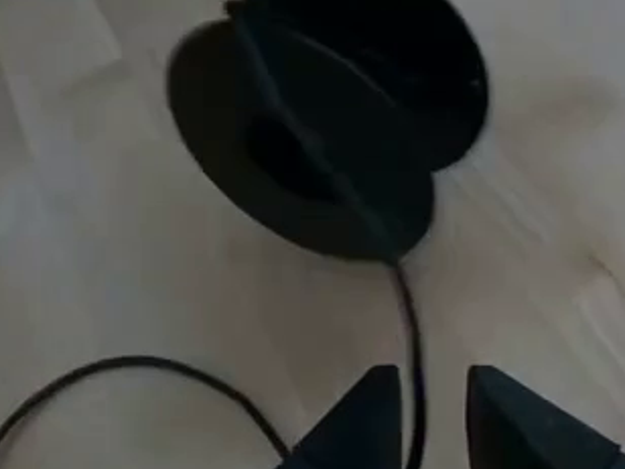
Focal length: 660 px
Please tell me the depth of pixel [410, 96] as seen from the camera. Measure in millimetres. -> 159 millimetres
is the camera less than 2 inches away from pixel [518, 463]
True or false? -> False
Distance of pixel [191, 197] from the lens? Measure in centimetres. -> 21.2 centimetres
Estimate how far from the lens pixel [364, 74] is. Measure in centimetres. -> 15.2 centimetres
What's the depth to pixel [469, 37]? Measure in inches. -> 6.1 inches
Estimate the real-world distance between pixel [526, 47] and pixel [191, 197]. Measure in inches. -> 4.8 inches
